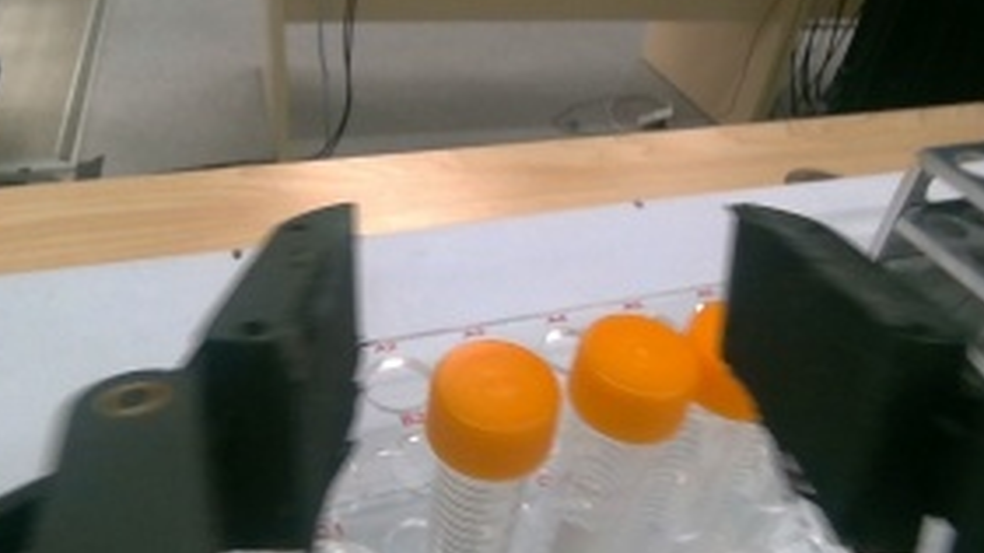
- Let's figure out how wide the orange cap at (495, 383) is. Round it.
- 2 cm
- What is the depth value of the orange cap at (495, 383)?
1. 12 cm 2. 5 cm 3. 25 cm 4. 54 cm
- 1. 12 cm
